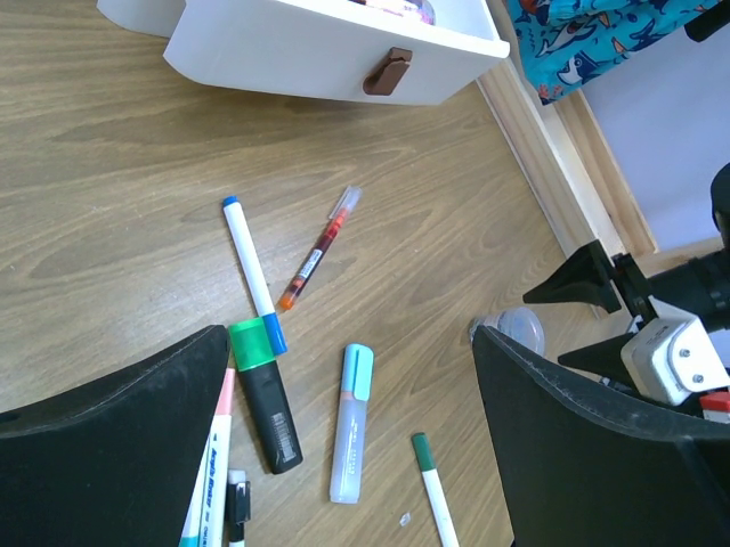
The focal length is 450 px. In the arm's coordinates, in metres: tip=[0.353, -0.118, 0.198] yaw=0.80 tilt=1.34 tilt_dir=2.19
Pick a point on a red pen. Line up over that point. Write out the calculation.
Red pen: pixel (350, 196)
Spot straight below the gripper: (185, 399)
Offset right in the picture ≈ 0.116 m
Offset up in the picture ≈ 0.192 m
Picture right, in the arm's axes = (cos(yaw), sin(yaw)) = (cos(0.80), sin(0.80)) = (0.697, 0.717)
Picture up, in the arm's axes = (-sin(yaw), cos(yaw)) = (-0.717, 0.697)
Move = offset right × picture right + offset up × picture up = 0.116 × (0.697, 0.717) + 0.192 × (-0.717, 0.697) = (-0.057, 0.217) m
Target = tip + move = (0.353, -0.118) + (-0.057, 0.217) = (0.296, 0.099) m
Length of the move = √((-0.057)² + 0.217²) = 0.224 m
Already lined up (within 0.02 m)? 0.224 ≥ 0.02, so no
